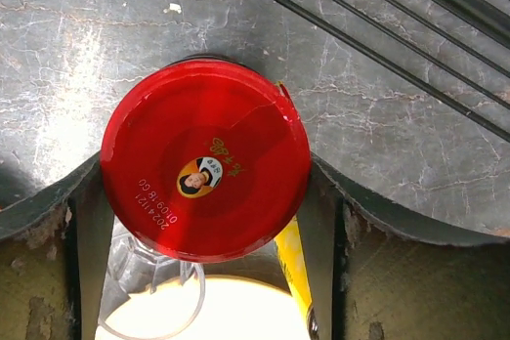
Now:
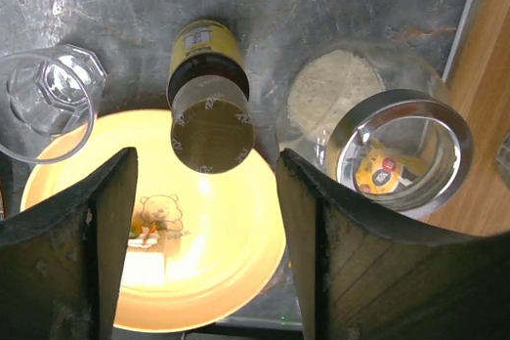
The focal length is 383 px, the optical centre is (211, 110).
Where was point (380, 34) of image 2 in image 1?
[474, 229]
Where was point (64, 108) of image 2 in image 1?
[145, 256]
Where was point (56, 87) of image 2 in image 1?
hidden
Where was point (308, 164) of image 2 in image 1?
on the gripper
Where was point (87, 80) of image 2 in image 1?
hidden
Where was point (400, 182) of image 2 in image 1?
out of view
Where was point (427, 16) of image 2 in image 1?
out of view
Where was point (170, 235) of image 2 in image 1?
out of view
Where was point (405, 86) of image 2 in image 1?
out of view
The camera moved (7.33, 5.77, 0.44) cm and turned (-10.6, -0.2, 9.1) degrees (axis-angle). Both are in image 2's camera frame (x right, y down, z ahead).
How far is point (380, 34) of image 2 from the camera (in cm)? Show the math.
In image 1: (474, 229)
Lens distortion: small
Without the rotation = (474, 229) rotated by (10.6, 0.2, -9.1) degrees = (478, 114)
Parallax in x = 478 - 380 = 98 px
Pixels from centre = 478 - 211 = 267 px
Depth = (focal length × move right - pixels from centre × move ahead) / parallax = (383 × 7.33 - 267 × 0.44) / 98 = (2807.39 - 117.48) / 98 = 2689.91 / 98 = 27.4 cm
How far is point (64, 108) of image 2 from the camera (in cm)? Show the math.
In image 1: (145, 256)
Lens distortion: small
Without the rotation = (145, 256) rotated by (10.6, 0.2, -9.1) degrees = (167, 187)
Parallax in x = 167 - 64 = 103 px
Pixels from centre = 167 - 211 = -44 px
Depth = (focal length × move right - pixels from centre × move ahead) / parallax = (383 × 7.33 - (-44) × 0.44) / 103 = (2807.39 - (-19.36)) / 103 = 2826.75 / 103 = 27.4 cm
